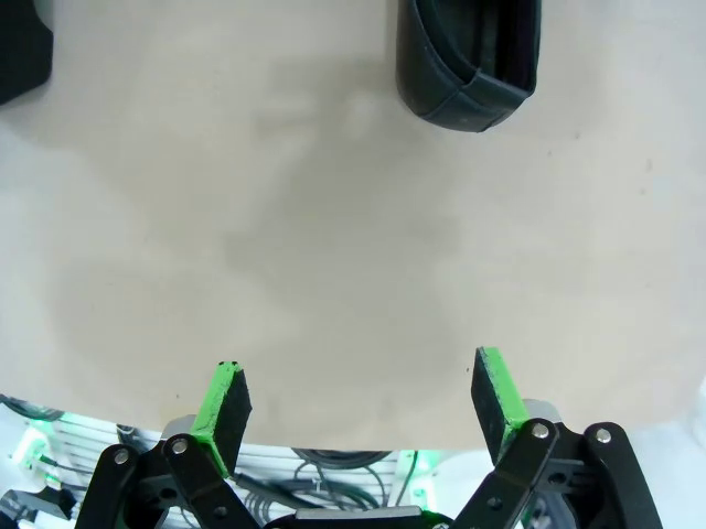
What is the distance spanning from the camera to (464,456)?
20.97 inches

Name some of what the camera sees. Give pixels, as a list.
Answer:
- shoe [470, 61]

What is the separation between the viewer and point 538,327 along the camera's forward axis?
0.990 ft

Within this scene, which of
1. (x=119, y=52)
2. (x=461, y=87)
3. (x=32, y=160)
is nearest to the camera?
(x=461, y=87)

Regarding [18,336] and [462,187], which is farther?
[18,336]

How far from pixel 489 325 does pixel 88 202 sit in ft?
1.054

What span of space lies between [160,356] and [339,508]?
444mm

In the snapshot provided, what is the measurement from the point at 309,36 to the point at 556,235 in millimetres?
221

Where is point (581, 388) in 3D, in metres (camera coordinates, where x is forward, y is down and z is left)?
(0.332, 0.110, -0.220)

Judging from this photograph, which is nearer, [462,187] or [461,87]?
[461,87]

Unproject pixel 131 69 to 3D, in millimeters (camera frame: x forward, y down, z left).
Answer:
(215, -138, 150)

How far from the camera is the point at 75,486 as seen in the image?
1.789ft

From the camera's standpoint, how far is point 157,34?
207 millimetres

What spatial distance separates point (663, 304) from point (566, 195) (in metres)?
0.171

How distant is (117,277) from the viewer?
0.273 m

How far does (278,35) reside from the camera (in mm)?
215

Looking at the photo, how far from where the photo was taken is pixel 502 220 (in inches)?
10.49

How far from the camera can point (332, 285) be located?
28.1cm
